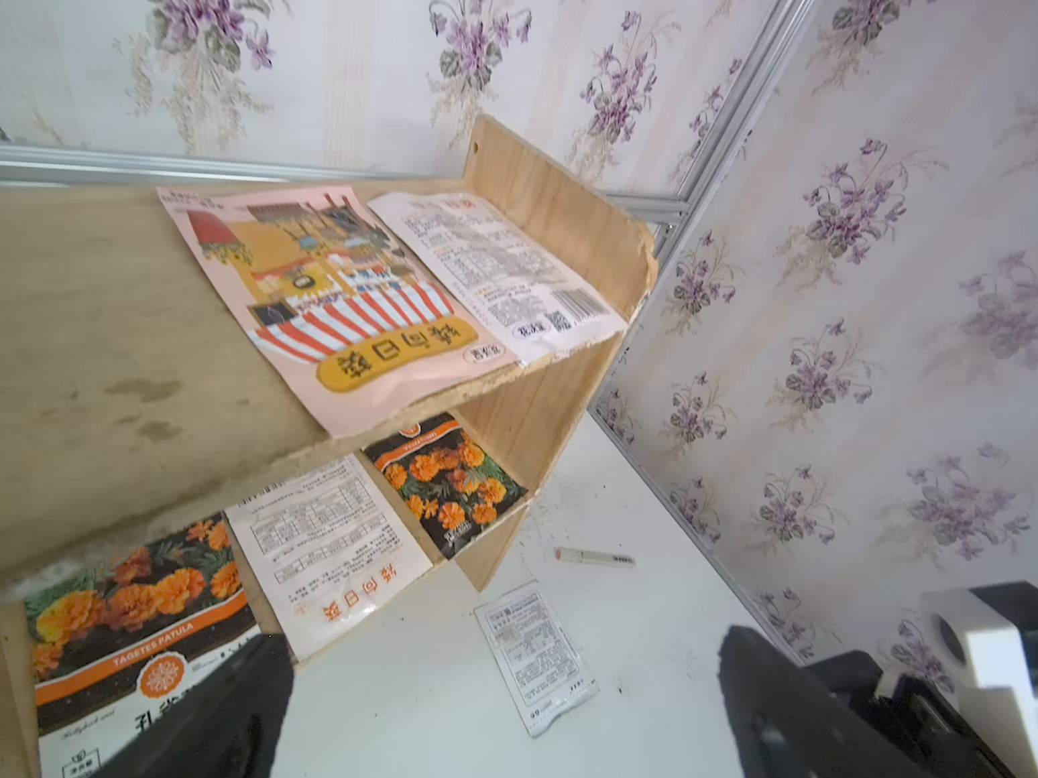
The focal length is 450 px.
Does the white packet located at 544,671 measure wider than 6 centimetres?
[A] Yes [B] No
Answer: [A] Yes
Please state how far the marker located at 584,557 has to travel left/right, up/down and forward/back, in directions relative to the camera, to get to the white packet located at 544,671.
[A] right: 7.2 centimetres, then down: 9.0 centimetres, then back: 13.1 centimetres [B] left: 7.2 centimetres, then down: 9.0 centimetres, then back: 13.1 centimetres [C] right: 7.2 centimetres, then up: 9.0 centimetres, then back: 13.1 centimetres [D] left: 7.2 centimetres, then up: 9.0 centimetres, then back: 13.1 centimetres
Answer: [B] left: 7.2 centimetres, then down: 9.0 centimetres, then back: 13.1 centimetres
